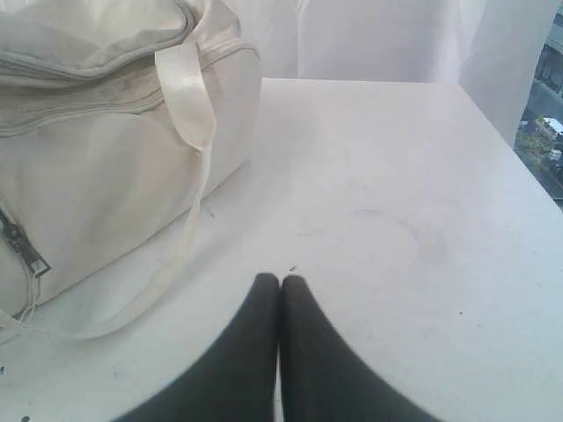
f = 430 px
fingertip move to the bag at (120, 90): 4.3 in to the left, 1.3 in up, 8.4 in forward
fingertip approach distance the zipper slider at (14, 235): 5.5 in
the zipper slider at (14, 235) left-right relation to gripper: left
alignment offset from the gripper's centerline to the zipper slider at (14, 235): 6.2 in to the left, 1.8 in down
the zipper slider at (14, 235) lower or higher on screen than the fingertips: higher
